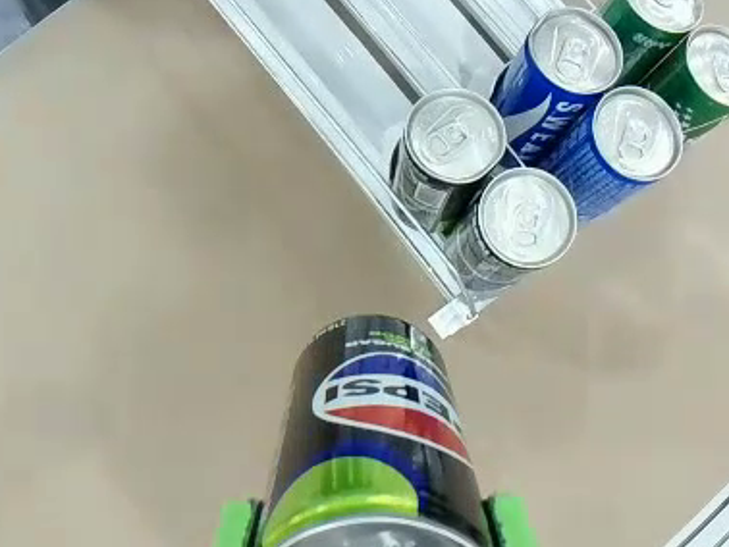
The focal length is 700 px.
<question>What distance separates the spot at (26, 297) from the camera, in m? Just the number.</question>
<answer>0.445</answer>
<question>Can you tell if the spot at (161, 326) is more than 1 m away from the camera? Write 1 for yes and 0 for no.</question>
<answer>0</answer>
<question>How far from the camera would you say the spot at (425, 497) is, in m? Just the number.</question>
<answer>0.118</answer>
<question>How far off is the spot at (513, 440) from whoever took this picture, in m? Just the number.</question>
<answer>0.449</answer>
